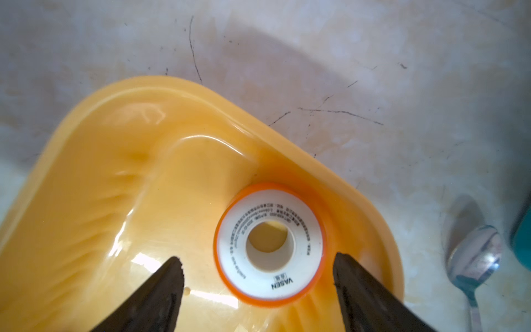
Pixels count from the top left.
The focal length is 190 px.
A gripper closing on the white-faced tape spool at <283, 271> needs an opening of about 7.0 centimetres.
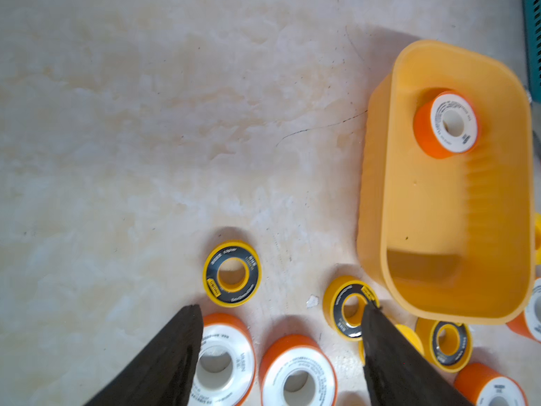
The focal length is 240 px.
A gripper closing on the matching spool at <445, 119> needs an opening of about 7.4 centimetres.
